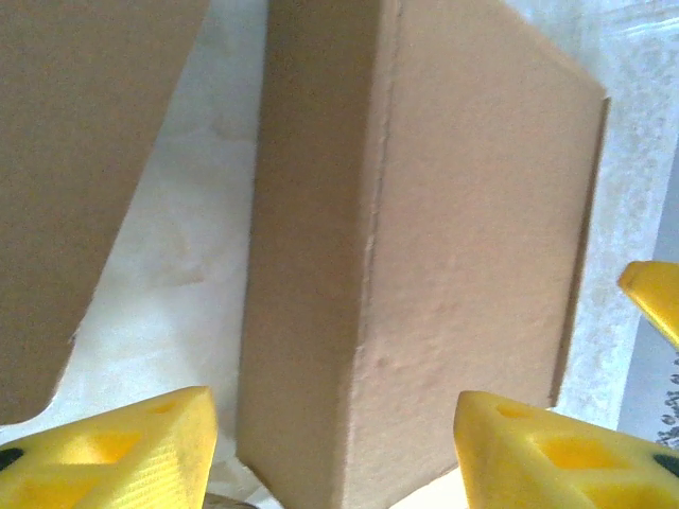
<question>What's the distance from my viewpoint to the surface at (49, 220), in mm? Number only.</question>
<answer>84</answer>
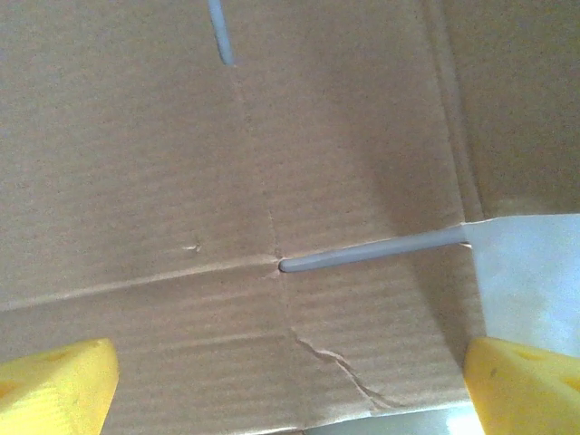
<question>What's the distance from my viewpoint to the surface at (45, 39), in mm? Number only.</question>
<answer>106</answer>
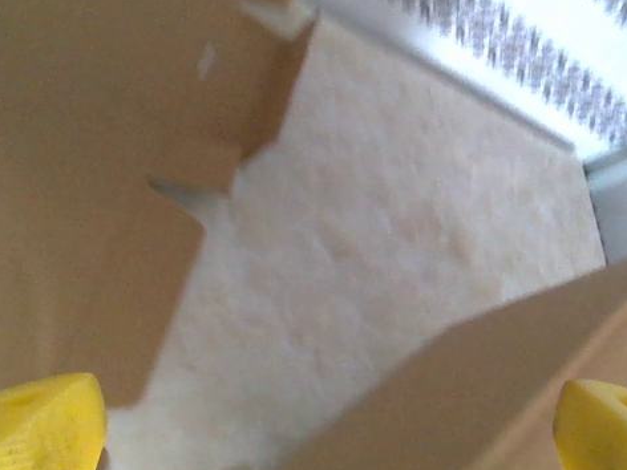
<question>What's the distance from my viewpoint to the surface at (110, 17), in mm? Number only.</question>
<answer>369</answer>
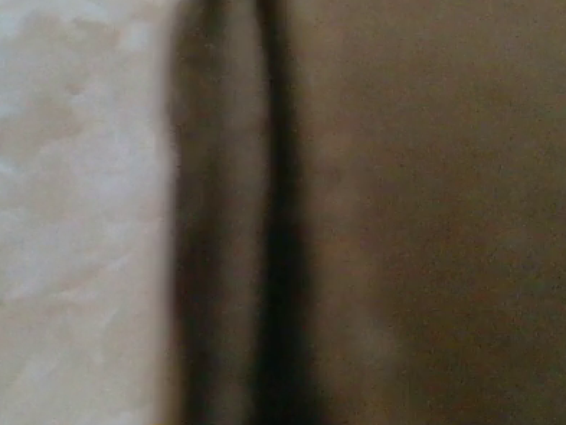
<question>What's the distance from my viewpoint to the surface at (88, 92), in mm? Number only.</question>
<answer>207</answer>
